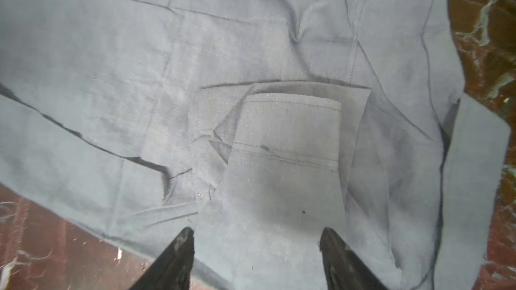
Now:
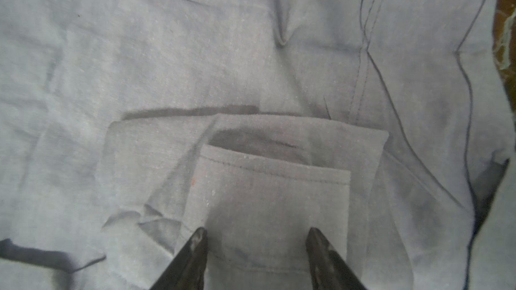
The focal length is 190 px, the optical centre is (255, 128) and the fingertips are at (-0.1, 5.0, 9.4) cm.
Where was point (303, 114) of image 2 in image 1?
[309, 80]
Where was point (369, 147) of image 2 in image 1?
[356, 99]
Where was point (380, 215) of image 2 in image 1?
[365, 146]
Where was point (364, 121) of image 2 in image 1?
[354, 85]
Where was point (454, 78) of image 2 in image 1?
[417, 49]
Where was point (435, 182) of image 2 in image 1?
[407, 121]
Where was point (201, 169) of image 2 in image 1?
[245, 108]
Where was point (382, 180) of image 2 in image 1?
[368, 125]
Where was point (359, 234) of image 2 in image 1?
[347, 153]
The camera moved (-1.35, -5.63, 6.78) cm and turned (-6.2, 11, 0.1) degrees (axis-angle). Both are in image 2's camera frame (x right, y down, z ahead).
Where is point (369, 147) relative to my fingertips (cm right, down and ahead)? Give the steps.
In image 1: (356, 99)
Lens distortion: small
Without the rotation = (356, 99) rotated by (6.2, -11, -0.1) degrees = (315, 80)
Disparity in y = 80 - 147 = -67 px
Pixels from centre = 80 - 128 = -48 px
Depth = (focal length · move down - pixels from centre · move ahead) / disparity = (190 · (-5.63) - (-48) · 6.78) / (-67) = (-1069.7 - (-325.44)) / (-67) = -744.26 / (-67) = 11.1 cm
Right of the camera = (x - centre x) · depth / focal length = (369 - 255) · 11.1 / 190 = 6.7 cm
Down from the camera = (y - centre y) · depth / focal length = (147 - 128) · 11.1 / 190 = 1.1 cm
Offset = (right, down, depth) - fingertips = (6.7, 1.1, 11.1) - (-0.1, 5.0, 9.4) = (6.8, -3.9, 1.7) cm
Between the fingers? no
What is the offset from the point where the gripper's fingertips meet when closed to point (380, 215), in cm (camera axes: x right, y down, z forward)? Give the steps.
In image 1: (365, 146)
Lens distortion: small
Without the rotation = (365, 146) rotated by (6.2, -11, -0.1) degrees = (320, 125)
Disparity in y = 125 - 215 = -90 px
Pixels from centre = 125 - 128 = -3 px
Depth = (focal length · move down - pixels from centre · move ahead) / disparity = (190 · (-5.63) - (-3) · 6.78) / (-90) = (-1069.7 - (-20.34)) / (-90) = -1049.36 / (-90) = 11.7 cm
Right of the camera ≈ 7.7 cm
Down from the camera ≈ 5.0 cm
Offset = (right, down, depth) - fingertips = (7.7, 5.0, 11.7) - (-0.1, 5.0, 9.4) = (7.8, 0.0, 2.3) cm
Between the fingers? no
